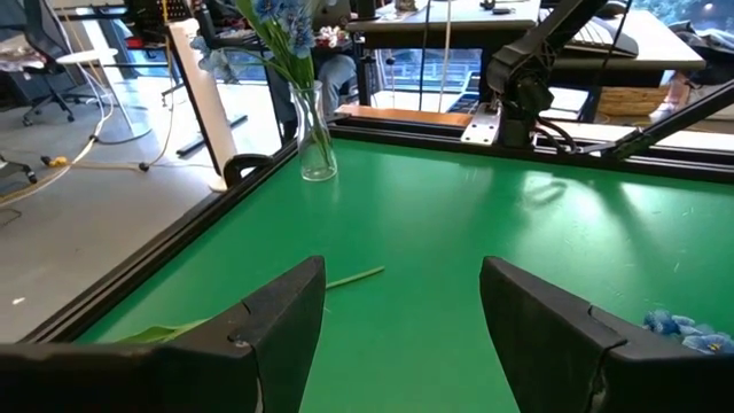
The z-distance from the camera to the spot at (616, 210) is 18in.
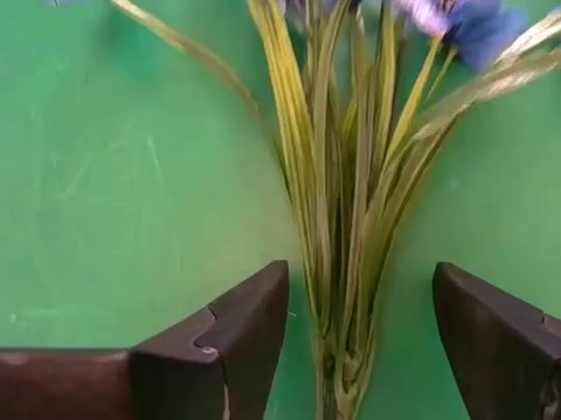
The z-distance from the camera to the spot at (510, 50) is 4in.
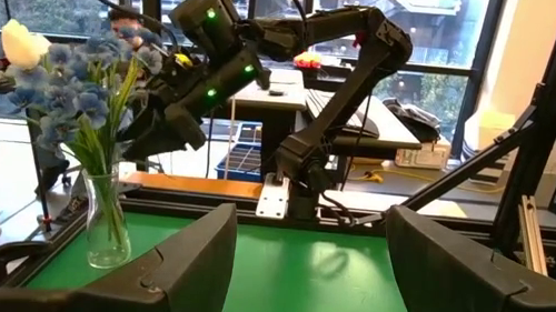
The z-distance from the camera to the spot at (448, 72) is 126in.
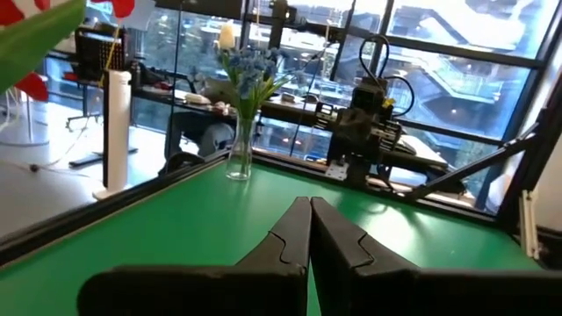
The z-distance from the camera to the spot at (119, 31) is 80in.
